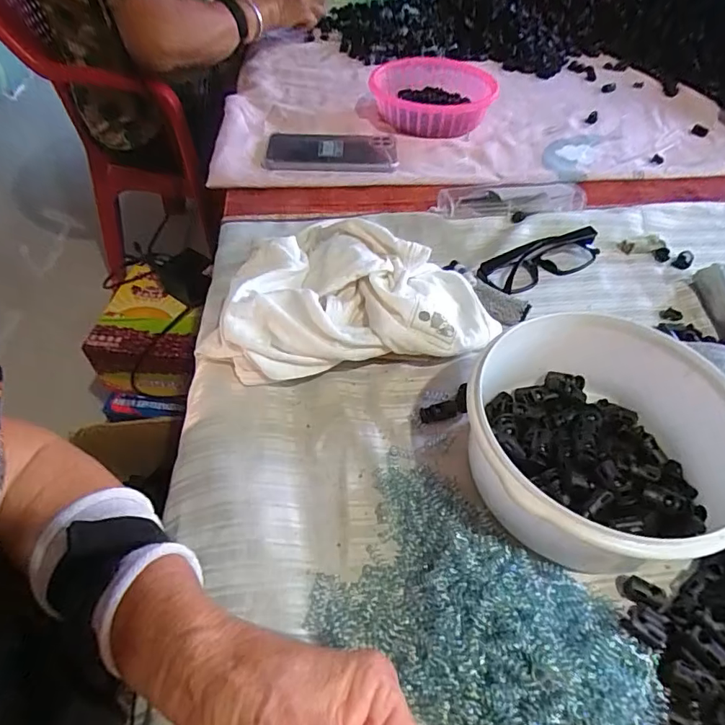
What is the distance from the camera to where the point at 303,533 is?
0.309 m

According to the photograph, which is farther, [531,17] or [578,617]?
[531,17]

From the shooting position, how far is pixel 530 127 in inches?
28.86

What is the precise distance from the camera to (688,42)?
0.912 m

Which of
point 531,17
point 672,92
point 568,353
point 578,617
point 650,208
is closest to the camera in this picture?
point 578,617

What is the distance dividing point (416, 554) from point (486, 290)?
25.2 cm

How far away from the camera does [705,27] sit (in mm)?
836

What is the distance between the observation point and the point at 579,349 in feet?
1.143

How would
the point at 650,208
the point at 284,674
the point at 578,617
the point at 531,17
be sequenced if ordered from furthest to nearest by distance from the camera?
the point at 531,17, the point at 650,208, the point at 578,617, the point at 284,674

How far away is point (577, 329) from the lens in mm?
335

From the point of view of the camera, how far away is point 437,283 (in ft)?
1.407

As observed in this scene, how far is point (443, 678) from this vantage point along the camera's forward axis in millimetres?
248

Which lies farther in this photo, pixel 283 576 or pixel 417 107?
pixel 417 107

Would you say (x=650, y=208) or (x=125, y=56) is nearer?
(x=650, y=208)

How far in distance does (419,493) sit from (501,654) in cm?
10.2

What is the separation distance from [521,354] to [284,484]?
18.8 centimetres

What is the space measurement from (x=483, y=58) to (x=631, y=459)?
39.57 inches

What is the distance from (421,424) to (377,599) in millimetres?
127

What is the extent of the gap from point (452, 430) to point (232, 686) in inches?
8.82

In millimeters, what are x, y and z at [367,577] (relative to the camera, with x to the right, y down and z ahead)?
(3, 128, 291)

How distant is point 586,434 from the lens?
1.052ft

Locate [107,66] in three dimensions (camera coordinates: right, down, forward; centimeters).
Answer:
(-37.9, -43.8, 72.7)

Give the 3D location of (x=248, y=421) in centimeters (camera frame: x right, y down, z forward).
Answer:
(-8.1, 4.2, 35.0)
